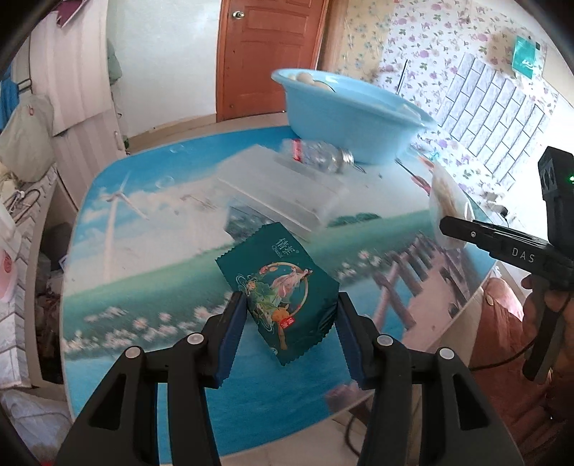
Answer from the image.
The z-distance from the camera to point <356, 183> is 24.3 centimetres.
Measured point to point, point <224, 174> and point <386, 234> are 16.0 centimetres apart.
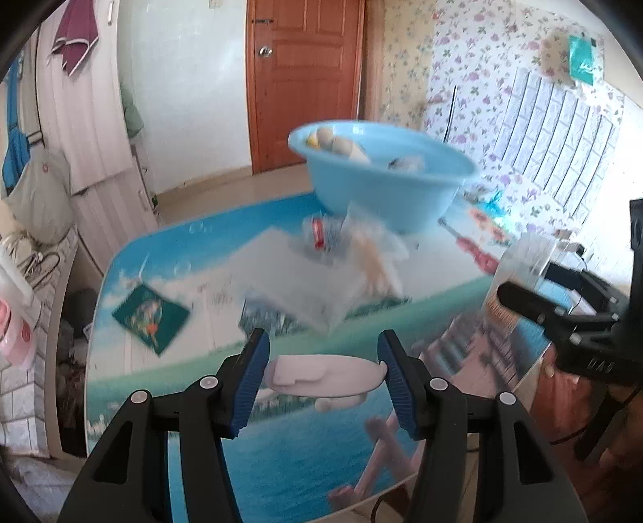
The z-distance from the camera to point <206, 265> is 24.2 centimetres.
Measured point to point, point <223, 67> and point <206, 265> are 144.4 centimetres apart.
